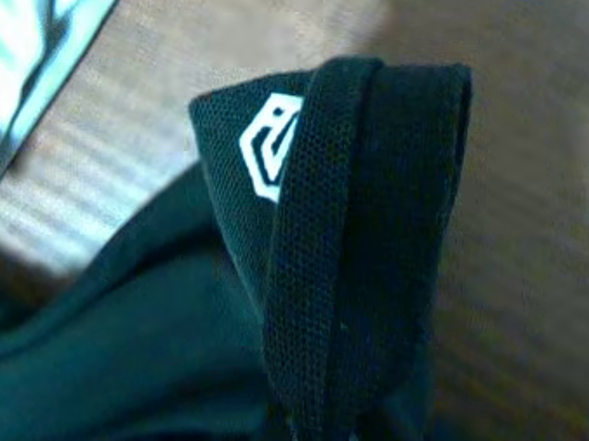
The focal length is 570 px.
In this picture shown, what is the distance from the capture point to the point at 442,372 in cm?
21.3

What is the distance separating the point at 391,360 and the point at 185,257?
0.134 meters

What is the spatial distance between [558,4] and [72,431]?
22.9cm

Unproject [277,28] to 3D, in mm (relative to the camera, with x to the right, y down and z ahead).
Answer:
(-6, -66, 193)

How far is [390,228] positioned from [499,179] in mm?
126

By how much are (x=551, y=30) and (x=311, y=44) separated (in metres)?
0.080

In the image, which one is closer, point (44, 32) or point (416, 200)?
point (416, 200)

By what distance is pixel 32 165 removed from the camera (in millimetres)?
216

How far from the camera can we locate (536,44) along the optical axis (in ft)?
0.601

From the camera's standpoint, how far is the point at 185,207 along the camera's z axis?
0.680ft

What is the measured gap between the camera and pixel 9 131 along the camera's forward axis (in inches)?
7.92

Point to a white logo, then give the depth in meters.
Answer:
[268,144], 0.095 meters

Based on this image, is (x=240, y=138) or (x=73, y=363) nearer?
(x=240, y=138)

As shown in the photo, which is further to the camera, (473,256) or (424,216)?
(473,256)

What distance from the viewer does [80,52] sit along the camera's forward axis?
0.650ft

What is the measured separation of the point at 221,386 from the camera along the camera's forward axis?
0.692 ft

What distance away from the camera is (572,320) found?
0.662ft

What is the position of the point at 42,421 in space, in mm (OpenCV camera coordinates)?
(-93, 74, 214)
